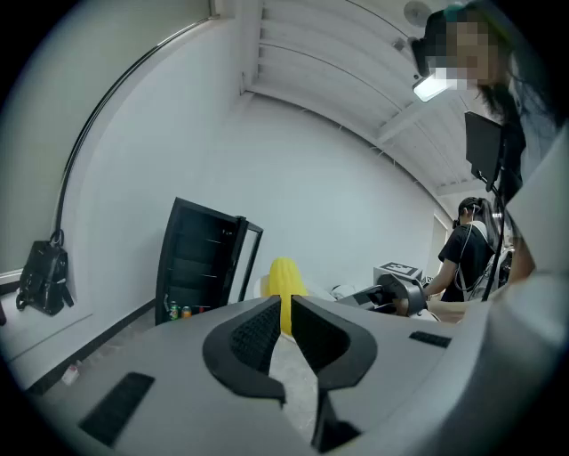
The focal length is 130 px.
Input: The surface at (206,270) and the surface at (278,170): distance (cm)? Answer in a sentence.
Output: My estimate is 120 cm.
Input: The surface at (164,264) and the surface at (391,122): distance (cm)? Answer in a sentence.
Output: My estimate is 270 cm.
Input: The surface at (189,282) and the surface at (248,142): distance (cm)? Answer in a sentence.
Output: My estimate is 152 cm.
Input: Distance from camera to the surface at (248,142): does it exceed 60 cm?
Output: Yes.
